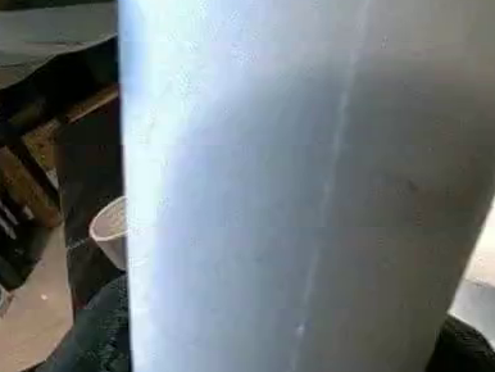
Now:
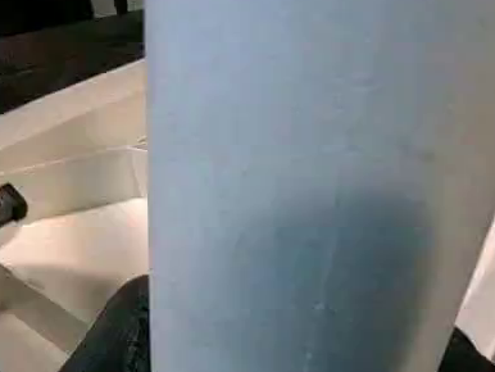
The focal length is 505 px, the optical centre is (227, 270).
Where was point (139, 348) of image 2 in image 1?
on the gripper
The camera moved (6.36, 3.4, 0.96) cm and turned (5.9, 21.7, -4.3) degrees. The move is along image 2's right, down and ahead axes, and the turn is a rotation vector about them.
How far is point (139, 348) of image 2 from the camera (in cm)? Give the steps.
Same point in image 1: it moves with the camera, so can't triangulate
Depth by eye ≈ 7.4 cm
